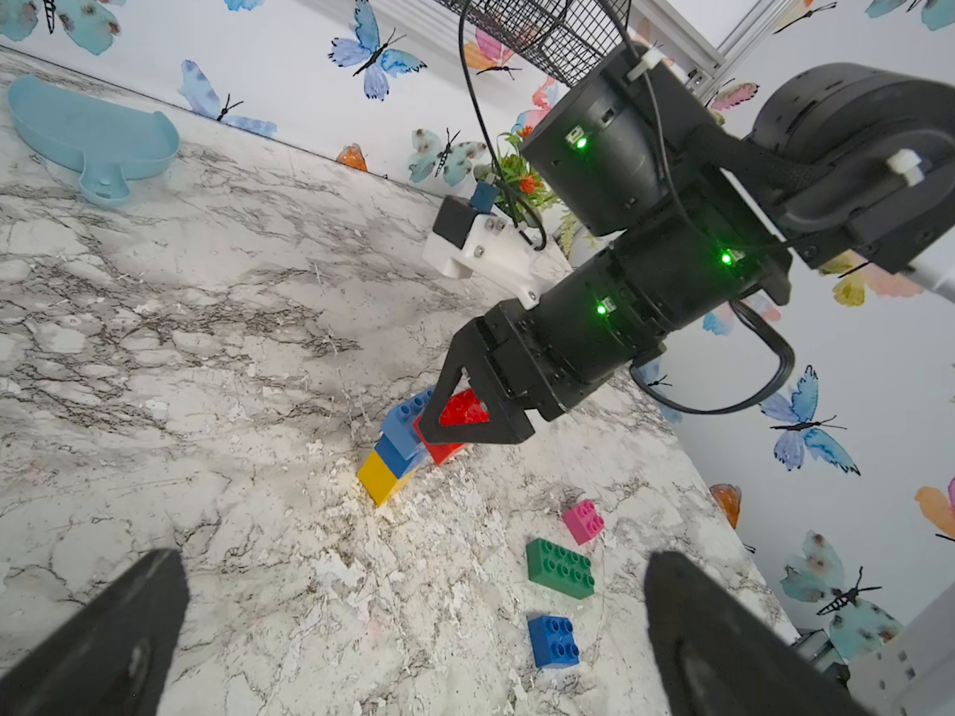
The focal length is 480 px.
From where the picture was taken, the green brick at [562, 569] is about 439 millimeters away.
The short blue brick at [401, 427] lies roughly 235 millimeters from the fingertips.
The vertical component of the green brick at [562, 569]'s offset from the gripper axis, in the wrist image, is 318 millimeters down.
Centering the tool tip on the yellow brick at [383, 483] calls for a sideways translation of 21 millimeters left.
